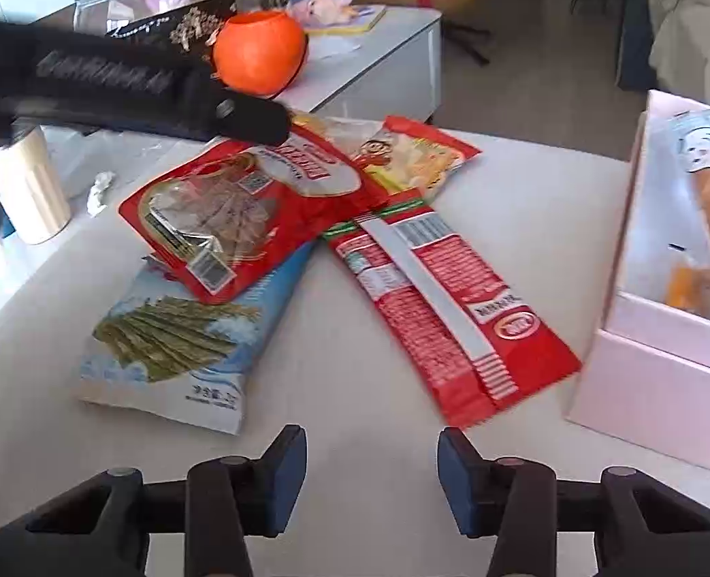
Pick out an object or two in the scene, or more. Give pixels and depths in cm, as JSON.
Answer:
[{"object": "white table", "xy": [534, 200], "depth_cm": 28.2}, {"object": "blue seaweed bag", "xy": [186, 336], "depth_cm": 20.6}, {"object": "long red packet", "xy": [445, 302], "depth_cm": 21.6}, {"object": "cup", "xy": [30, 186], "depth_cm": 49.1}, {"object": "red-topped candy bag", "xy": [418, 159], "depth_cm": 29.5}, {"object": "red jerky bag", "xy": [241, 207], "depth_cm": 24.1}]

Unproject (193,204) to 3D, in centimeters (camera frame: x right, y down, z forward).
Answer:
(-8.2, -4.3, 24.6)

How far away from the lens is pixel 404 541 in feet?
0.50

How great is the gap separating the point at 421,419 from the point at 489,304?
0.199ft

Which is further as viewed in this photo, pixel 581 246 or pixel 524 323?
pixel 581 246

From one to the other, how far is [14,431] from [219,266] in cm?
13.2

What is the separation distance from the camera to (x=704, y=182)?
0.20 m

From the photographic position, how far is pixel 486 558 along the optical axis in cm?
14.3

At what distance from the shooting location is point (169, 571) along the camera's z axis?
14.8cm

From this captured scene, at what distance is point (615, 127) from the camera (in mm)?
1448

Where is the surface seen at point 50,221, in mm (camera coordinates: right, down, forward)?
(-368, -85, 532)

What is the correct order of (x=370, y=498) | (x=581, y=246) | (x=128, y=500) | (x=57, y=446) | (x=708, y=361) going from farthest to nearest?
(x=581, y=246) → (x=57, y=446) → (x=370, y=498) → (x=708, y=361) → (x=128, y=500)

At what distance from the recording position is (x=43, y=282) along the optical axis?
0.28 meters

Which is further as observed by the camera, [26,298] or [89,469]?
[26,298]

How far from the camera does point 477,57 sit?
1900 mm

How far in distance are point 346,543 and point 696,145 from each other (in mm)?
247

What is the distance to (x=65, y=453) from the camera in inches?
7.36

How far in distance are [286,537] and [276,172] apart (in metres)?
0.17
